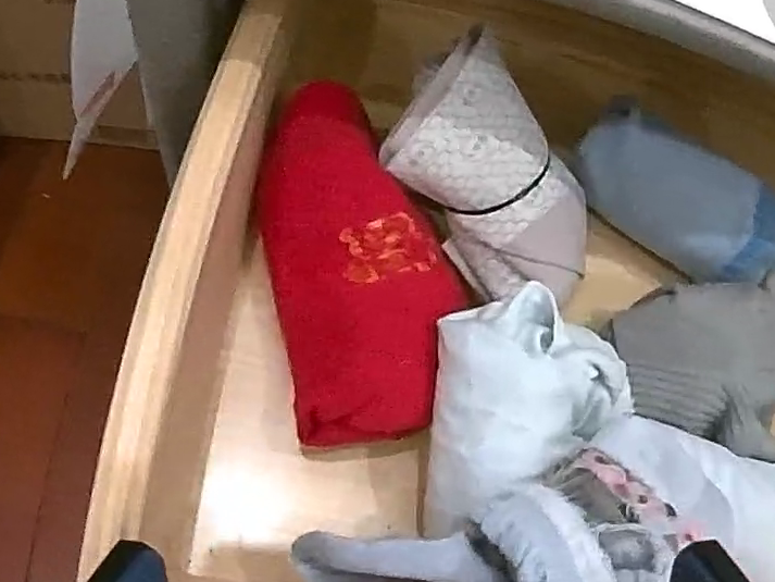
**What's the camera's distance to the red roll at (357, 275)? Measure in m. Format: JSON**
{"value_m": 0.224}

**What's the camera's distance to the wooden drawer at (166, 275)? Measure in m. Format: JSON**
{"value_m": 0.181}

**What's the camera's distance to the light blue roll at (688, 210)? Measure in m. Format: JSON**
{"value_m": 0.276}

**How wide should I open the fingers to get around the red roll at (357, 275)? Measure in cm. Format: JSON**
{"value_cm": 6.3}

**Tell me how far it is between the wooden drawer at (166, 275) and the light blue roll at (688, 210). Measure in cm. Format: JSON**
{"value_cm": 21.8}

